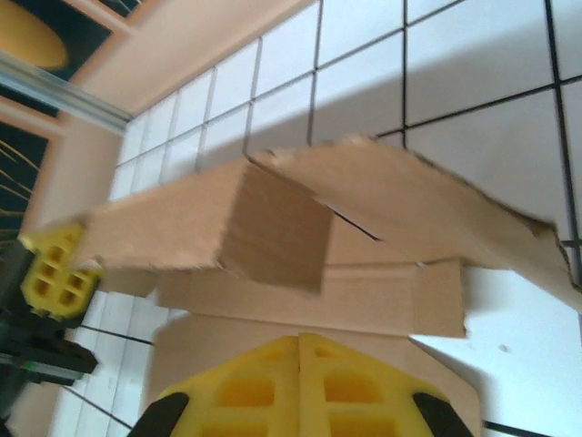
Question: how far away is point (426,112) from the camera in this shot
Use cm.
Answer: 27.5 centimeters.

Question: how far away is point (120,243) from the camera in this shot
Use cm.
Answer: 19.2 centimeters.

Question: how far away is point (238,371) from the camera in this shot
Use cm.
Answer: 7.1 centimeters.

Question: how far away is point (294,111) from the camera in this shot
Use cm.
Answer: 38.2 centimeters.

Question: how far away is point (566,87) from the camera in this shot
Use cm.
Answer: 21.5 centimeters.

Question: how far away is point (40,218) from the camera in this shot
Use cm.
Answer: 65.9 centimeters.

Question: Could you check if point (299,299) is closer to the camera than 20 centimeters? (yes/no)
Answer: No.

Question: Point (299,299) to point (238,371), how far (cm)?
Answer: 24.4 centimeters.

